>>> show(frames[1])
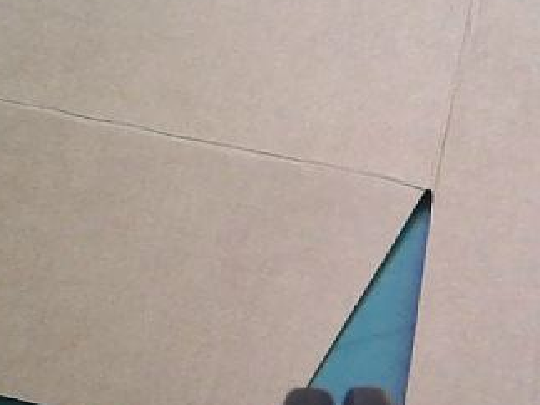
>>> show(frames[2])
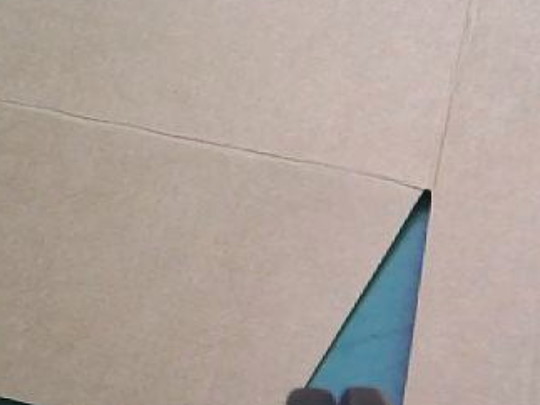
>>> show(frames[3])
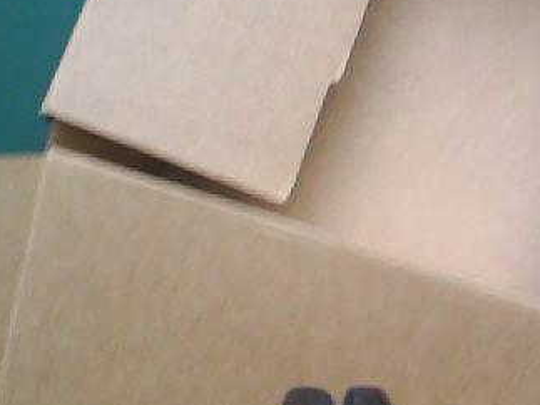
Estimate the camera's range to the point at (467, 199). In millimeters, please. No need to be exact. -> 369 mm
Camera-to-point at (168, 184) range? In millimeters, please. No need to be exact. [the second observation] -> 256 mm
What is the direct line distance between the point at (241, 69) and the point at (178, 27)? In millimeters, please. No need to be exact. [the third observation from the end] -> 28 mm
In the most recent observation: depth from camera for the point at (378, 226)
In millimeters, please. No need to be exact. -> 375 mm
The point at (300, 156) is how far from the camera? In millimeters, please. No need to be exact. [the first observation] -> 255 mm
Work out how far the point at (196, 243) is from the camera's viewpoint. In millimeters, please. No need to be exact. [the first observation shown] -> 246 mm
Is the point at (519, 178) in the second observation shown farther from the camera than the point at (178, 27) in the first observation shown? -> no
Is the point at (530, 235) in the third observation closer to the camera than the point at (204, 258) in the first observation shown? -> no
